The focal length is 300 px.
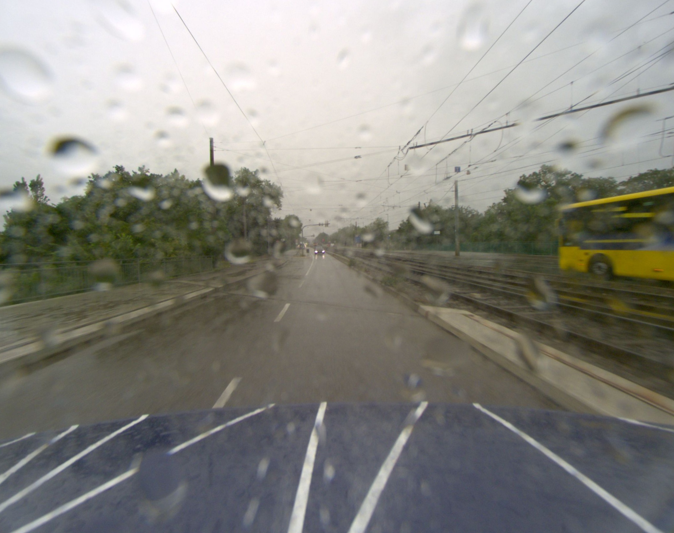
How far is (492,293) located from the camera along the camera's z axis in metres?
9.33

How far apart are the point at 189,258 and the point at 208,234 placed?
6477 mm

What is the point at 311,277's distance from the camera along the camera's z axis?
17744mm

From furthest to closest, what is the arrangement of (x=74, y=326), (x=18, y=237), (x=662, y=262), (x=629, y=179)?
(x=629, y=179), (x=18, y=237), (x=662, y=262), (x=74, y=326)

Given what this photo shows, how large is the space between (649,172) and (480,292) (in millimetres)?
68721

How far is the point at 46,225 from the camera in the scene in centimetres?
1842

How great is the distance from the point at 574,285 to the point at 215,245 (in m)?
22.0

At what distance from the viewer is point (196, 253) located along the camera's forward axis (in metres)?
21.8

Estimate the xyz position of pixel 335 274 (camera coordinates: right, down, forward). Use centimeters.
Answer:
(-17, 47, 1903)

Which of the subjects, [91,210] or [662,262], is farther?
[91,210]

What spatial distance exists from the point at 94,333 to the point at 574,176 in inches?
2593

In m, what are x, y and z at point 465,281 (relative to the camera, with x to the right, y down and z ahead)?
(5.15, 0.57, 12.33)

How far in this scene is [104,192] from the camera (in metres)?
26.5

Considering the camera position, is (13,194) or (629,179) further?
(629,179)

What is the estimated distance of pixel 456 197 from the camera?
34.0 meters

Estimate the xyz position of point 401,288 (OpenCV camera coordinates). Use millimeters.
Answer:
(2260, 796, 10892)

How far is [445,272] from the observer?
1684 centimetres

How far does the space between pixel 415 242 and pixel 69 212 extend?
60725 millimetres

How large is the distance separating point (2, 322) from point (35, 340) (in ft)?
9.13

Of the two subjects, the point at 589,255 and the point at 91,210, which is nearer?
the point at 589,255

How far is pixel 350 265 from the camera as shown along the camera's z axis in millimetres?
23552

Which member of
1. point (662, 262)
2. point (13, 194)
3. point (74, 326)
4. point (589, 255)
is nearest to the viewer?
point (74, 326)

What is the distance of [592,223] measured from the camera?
11.7 metres
